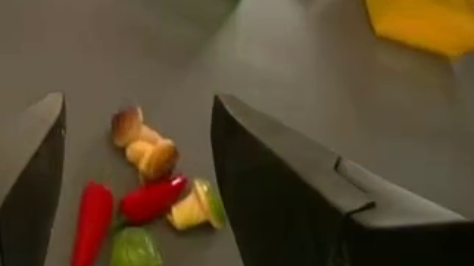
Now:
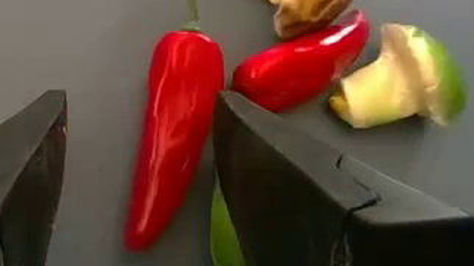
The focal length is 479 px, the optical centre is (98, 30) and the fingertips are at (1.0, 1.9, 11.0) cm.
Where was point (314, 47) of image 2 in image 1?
[158, 190]
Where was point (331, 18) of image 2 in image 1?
[164, 177]
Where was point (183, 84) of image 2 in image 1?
[95, 207]
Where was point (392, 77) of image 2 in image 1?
[193, 204]
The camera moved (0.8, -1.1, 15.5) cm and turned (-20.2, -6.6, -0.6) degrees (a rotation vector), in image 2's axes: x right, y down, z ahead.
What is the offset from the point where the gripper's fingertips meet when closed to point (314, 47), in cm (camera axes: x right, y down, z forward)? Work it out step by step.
Same point in image 1: (158, 190)
Lens distortion: small
Corrected for the turn = (158, 190) rotated by (20.2, 6.6, 0.6) degrees = (210, 18)
Disparity in x = 210 - 314 = -104 px
Pixels from centre = 210 - 98 = 112 px
Depth = (focal length · move right - pixels from centre · move ahead) / disparity = (479 · 0.8 - 112 · 15.5) / (-104) = (383.2 - 1736) / (-104) = -1352.8 / (-104) = 13.0 cm
Right of the camera = (x - centre x) · depth / focal length = (314 - 98) · 13.0 / 479 = 5.9 cm
Down from the camera = (y - centre y) · depth / focal length = (47 - 30) · 13.0 / 479 = 0.5 cm
Offset = (right, down, depth) - fingertips = (5.9, 0.5, 13.0) - (1.0, 1.9, 11.0) = (4.9, -1.4, 2.0) cm
Between the fingers? no
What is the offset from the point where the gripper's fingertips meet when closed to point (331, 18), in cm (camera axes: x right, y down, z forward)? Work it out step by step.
Same point in image 1: (164, 177)
Lens distortion: small
Corrected for the turn = (164, 177) rotated by (20.2, 6.6, 0.6) degrees = (217, 6)
Disparity in x = 217 - 331 = -114 px
Pixels from centre = 217 - 98 = 119 px
Depth = (focal length · move right - pixels from centre · move ahead) / disparity = (479 · 0.8 - 119 · 15.5) / (-114) = (383.2 - 1844.5) / (-114) = -1461.3 / (-114) = 12.8 cm
Right of the camera = (x - centre x) · depth / focal length = (331 - 98) · 12.8 / 479 = 6.2 cm
Down from the camera = (y - centre y) · depth / focal length = (18 - 30) · 12.8 / 479 = -0.3 cm
Offset = (right, down, depth) - fingertips = (6.2, -0.3, 12.8) - (1.0, 1.9, 11.0) = (5.2, -2.2, 1.8) cm
Between the fingers? no
